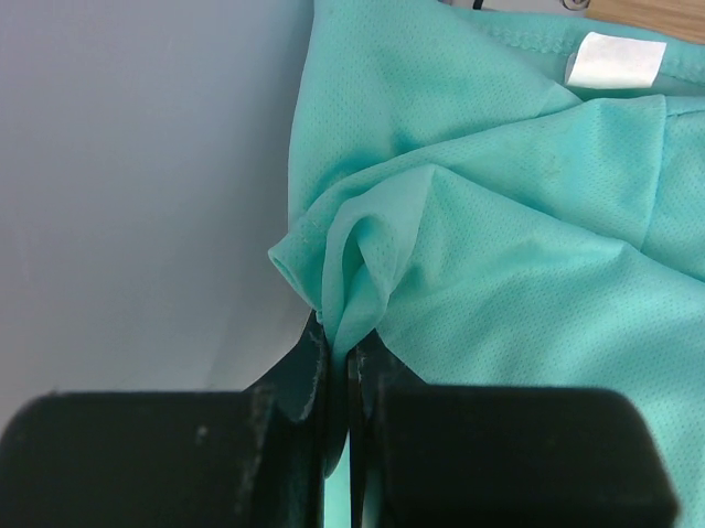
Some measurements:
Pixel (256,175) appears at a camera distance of 20.0 cm.
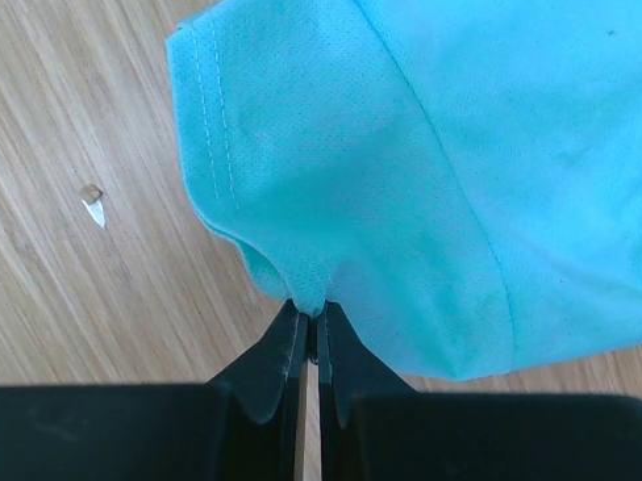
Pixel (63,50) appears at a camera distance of 17.9 cm.
